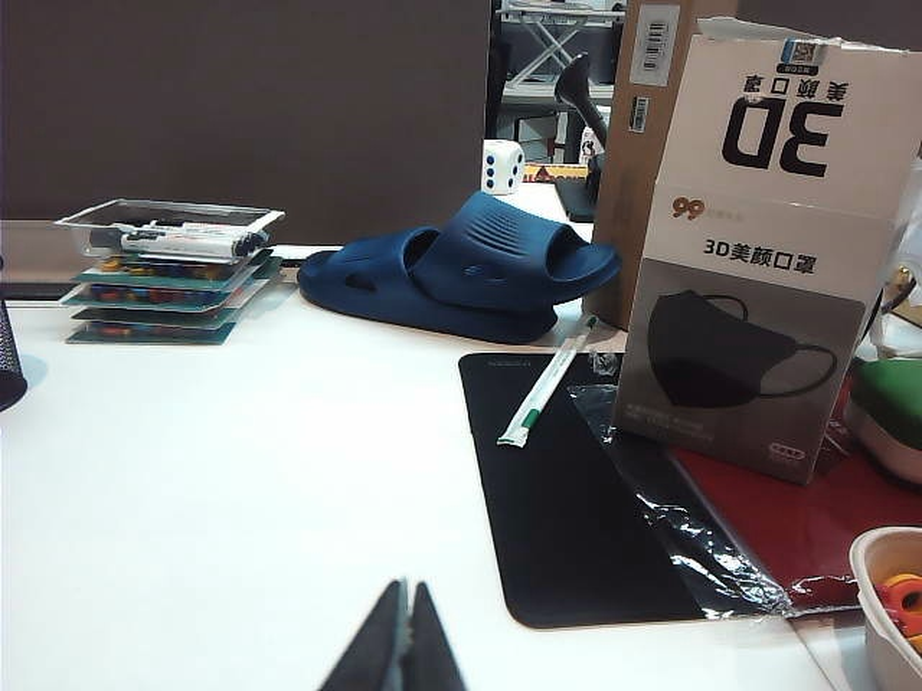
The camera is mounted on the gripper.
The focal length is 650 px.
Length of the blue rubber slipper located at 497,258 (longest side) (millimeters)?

I'd guess 137 mm.

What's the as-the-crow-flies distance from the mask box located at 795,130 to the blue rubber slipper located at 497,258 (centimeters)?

Straight line: 27.0 cm.

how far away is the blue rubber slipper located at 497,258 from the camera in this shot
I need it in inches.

That's 22.2 in.

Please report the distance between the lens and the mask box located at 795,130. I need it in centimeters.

It's 33.8 cm away.

